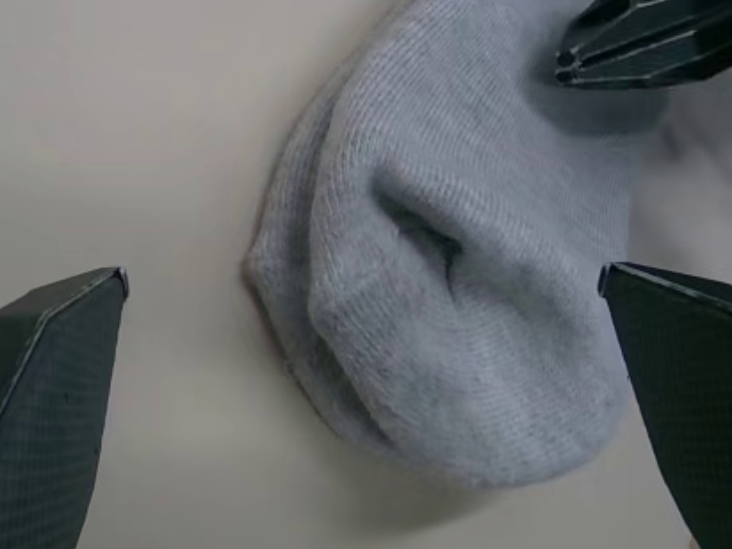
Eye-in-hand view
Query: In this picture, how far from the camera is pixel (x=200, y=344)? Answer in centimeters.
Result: 10.6 centimeters
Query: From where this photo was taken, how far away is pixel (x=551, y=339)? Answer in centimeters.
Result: 14.2 centimeters
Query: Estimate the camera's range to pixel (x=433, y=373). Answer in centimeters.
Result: 12.0 centimeters
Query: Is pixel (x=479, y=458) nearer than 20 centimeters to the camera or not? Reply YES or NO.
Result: YES
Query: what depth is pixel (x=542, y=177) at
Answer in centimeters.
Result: 15.9 centimeters
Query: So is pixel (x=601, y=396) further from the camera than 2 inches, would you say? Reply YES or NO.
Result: YES
